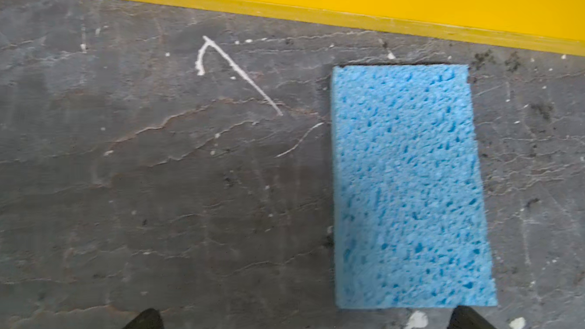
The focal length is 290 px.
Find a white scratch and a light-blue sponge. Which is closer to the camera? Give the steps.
White scratch: at (209, 43), depth ≈ 18.5 cm
Light-blue sponge: at (411, 240), depth ≈ 14.6 cm
Compare the depths: 14.6 < 18.5
Answer: light-blue sponge
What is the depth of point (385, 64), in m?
0.18
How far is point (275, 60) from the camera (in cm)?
18.3
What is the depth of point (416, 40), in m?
0.18
